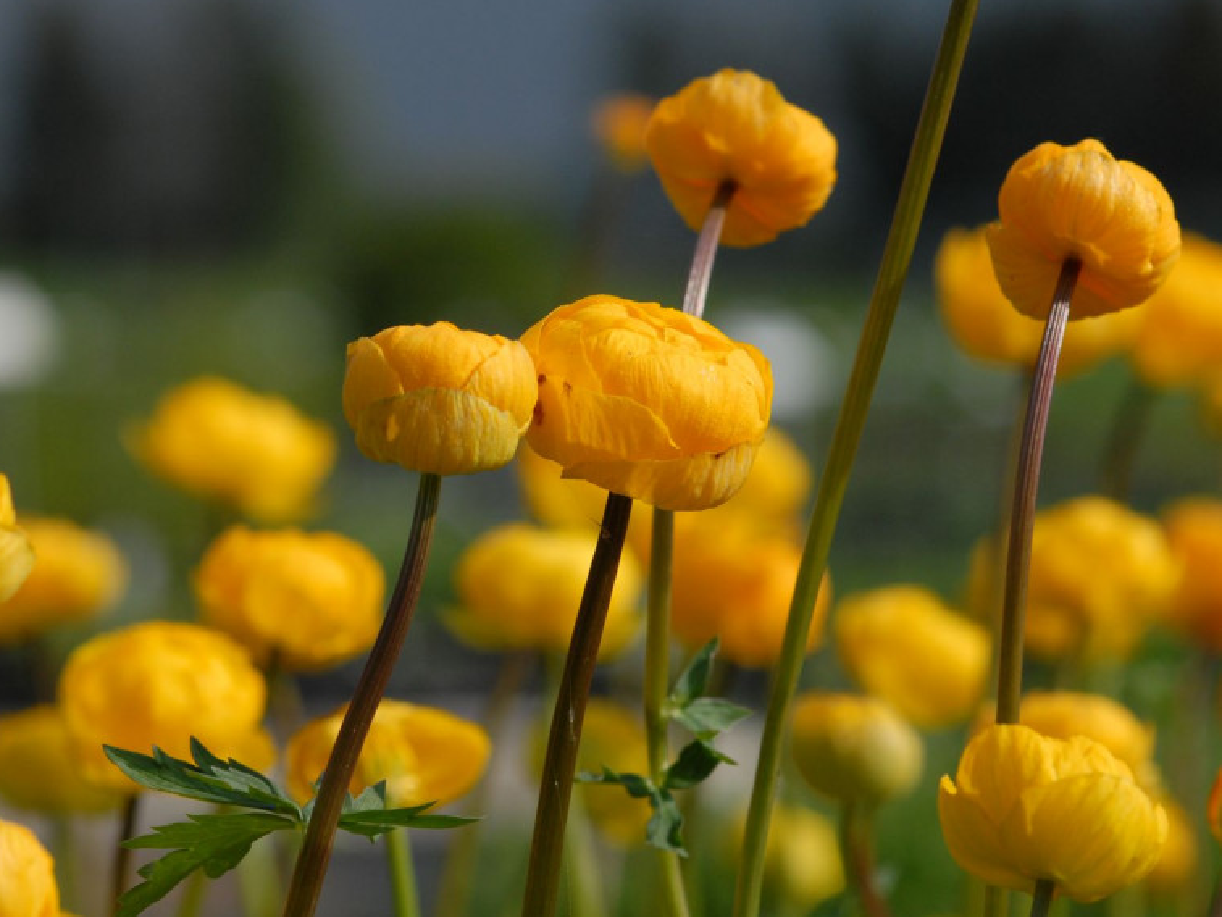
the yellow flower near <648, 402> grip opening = 46 millimetres
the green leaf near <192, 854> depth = 486 millimetres
